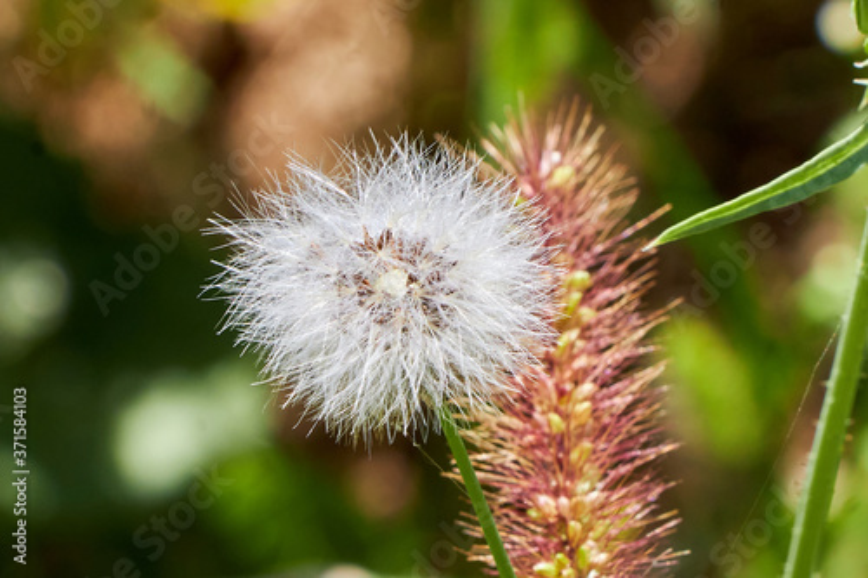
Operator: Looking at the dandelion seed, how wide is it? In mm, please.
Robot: ~28 millimetres.
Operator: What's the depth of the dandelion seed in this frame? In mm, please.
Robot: ~118 millimetres.
